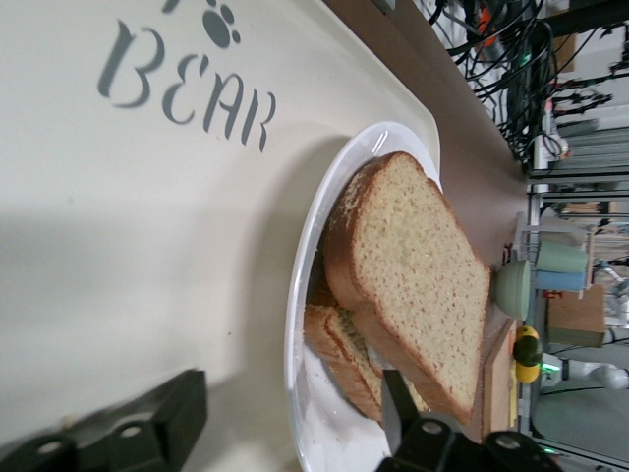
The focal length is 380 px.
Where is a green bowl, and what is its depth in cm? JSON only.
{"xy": [512, 280], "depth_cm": 74.9}
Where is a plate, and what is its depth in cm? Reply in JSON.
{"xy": [335, 438], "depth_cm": 21.0}
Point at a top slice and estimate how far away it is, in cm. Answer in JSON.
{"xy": [403, 265], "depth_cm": 19.3}
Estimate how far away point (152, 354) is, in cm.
13.4
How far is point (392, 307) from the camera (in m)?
0.180
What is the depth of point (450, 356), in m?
0.209
